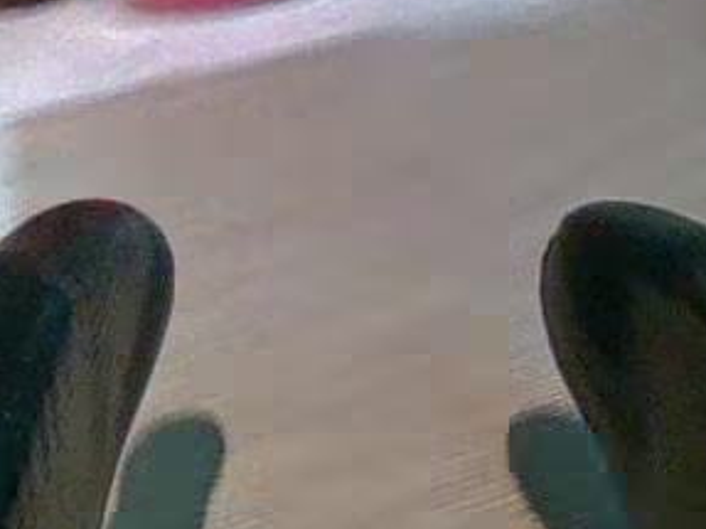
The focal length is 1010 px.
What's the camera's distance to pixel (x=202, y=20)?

0.356 metres

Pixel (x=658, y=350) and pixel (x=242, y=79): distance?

0.222 metres

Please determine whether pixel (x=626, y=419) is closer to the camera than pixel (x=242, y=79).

yes

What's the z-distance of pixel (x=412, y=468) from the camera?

0.141 metres

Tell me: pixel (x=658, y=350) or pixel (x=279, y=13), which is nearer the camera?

pixel (x=658, y=350)

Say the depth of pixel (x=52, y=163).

0.254 metres

